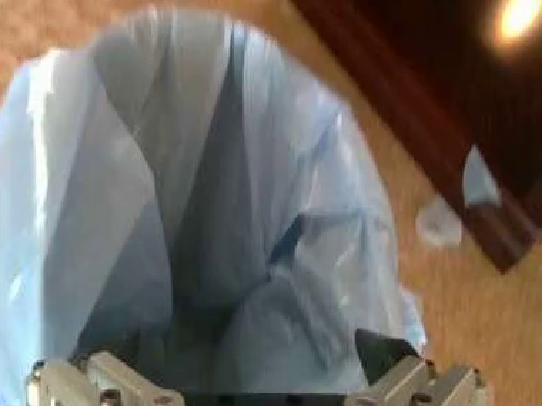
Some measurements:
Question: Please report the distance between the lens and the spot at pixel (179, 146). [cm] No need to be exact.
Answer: 34 cm from the camera.

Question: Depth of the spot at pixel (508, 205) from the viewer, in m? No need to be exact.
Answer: Roughly 0.58 m from the viewpoint.

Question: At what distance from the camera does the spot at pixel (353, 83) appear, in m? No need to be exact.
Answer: About 0.69 m from the camera.

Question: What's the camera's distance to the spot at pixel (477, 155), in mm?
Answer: That's 586 mm.

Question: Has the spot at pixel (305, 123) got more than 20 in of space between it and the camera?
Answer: No.

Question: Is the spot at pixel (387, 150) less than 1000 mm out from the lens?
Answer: Yes.

